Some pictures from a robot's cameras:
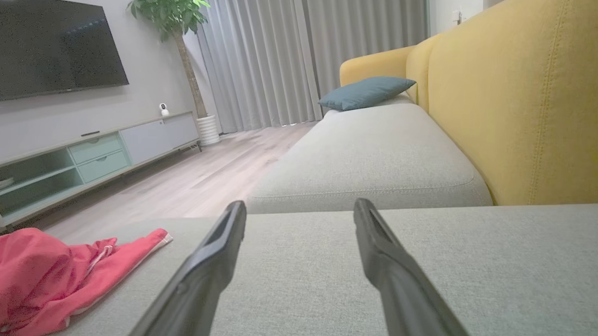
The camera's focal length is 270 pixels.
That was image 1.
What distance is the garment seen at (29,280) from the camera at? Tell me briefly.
The camera is 27.2 cm from the garment seen at (29,280).
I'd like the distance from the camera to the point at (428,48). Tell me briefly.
Somewhere near 143.8 cm.
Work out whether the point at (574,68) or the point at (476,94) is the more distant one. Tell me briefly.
I think the point at (476,94).
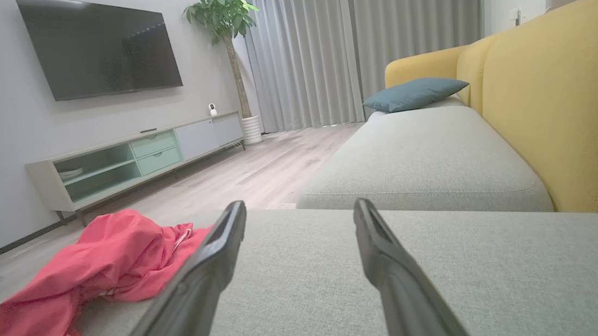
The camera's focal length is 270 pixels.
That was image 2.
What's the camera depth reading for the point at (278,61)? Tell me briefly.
Somewhere near 402.9 cm.
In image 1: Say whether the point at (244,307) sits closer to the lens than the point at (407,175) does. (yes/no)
yes
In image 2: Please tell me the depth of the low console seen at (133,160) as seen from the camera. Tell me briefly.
Approximately 212.8 cm.
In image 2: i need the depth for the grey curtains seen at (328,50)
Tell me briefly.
Roughly 369.6 cm from the viewpoint.
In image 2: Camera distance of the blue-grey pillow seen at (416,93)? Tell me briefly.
About 158.6 cm from the camera.
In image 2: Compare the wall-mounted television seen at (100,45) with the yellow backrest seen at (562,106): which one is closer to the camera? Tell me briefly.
The yellow backrest.
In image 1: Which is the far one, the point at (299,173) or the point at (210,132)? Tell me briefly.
That's the point at (210,132).
